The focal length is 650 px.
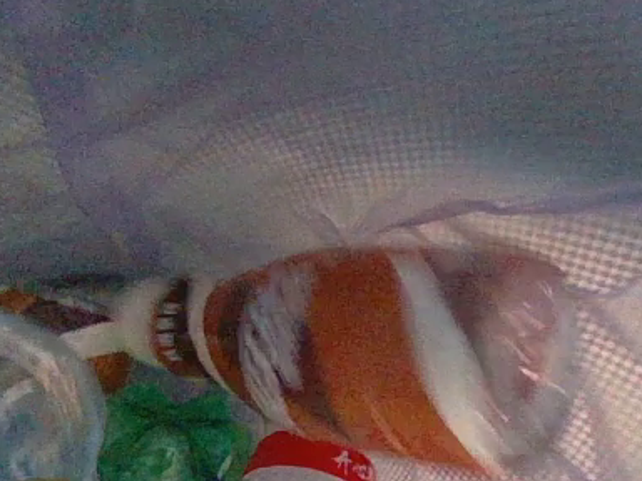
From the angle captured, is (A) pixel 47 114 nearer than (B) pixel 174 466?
Yes

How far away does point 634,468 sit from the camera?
159 millimetres

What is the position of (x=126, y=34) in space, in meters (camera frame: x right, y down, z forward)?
(-0.041, -0.044, 0.146)

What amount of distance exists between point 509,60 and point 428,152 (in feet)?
0.130

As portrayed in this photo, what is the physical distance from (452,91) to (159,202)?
11.4 cm

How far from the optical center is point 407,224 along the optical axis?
19.0 cm

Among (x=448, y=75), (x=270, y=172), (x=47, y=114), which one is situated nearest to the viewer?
(x=448, y=75)

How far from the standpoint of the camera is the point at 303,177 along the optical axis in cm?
20.2

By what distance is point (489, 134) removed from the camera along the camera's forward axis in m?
0.149

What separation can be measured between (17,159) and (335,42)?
3.63 inches

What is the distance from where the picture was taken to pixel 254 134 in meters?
0.186

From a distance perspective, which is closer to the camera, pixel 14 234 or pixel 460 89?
pixel 460 89

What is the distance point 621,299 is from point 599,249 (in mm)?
13

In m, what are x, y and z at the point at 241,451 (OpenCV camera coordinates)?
(-0.027, 0.074, 0.227)

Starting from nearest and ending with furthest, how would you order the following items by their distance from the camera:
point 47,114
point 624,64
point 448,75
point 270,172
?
1. point 624,64
2. point 448,75
3. point 47,114
4. point 270,172

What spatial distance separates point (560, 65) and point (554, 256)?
5.2 centimetres

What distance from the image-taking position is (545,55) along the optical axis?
12.5cm

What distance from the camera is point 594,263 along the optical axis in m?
0.149

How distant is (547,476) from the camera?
0.189 metres

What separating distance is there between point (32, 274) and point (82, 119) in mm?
95

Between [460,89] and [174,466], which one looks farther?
[174,466]

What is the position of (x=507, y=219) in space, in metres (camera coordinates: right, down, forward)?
(0.048, -0.005, 0.164)

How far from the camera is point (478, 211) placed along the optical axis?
0.555ft
